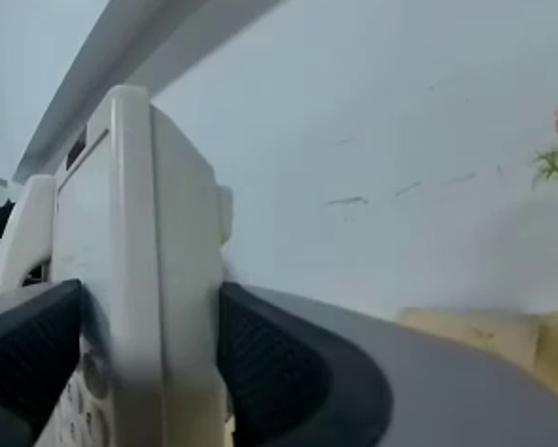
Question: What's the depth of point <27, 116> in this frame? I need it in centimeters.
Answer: ~85.7 centimeters

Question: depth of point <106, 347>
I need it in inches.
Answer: ~2.9 inches

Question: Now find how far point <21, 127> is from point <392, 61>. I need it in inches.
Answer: ~62.4 inches

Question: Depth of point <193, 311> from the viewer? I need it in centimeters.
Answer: ~9.0 centimeters

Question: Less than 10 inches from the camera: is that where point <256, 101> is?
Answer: no

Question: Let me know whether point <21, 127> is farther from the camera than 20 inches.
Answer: yes

